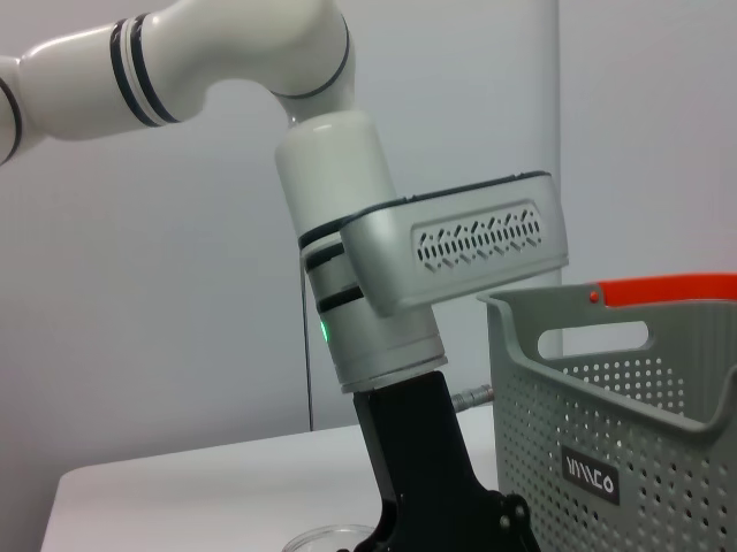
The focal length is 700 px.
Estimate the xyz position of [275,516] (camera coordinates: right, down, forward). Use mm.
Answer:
(-89, 215, 631)

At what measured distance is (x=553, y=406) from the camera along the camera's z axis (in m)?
0.452

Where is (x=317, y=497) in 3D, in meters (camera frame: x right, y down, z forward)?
(-0.055, 0.209, 0.666)

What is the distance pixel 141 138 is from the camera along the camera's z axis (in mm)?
823

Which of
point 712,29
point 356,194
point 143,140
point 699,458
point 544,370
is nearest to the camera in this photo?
point 699,458

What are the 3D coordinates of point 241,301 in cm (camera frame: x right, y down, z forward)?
(-16.9, 3.0, 87.9)

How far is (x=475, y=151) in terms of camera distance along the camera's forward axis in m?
0.921

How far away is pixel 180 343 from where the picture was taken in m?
0.865

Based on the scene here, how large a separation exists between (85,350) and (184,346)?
0.369 ft

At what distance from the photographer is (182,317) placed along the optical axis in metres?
0.862

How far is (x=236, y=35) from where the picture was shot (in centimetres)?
39.6

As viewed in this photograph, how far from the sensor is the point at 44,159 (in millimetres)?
801

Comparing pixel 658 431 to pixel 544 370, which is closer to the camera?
pixel 658 431

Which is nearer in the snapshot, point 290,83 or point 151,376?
point 290,83

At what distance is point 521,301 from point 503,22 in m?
0.469

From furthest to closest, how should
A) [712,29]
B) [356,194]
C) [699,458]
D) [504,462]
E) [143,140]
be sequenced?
1. [143,140]
2. [712,29]
3. [504,462]
4. [356,194]
5. [699,458]

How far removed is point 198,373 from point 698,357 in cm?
56.9

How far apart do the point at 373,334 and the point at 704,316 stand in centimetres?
39.4

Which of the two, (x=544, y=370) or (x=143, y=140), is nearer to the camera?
(x=544, y=370)

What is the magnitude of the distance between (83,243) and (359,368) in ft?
1.856

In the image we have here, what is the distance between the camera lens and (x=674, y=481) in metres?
0.352

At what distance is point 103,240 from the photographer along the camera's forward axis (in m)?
0.827

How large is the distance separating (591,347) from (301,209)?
636 mm
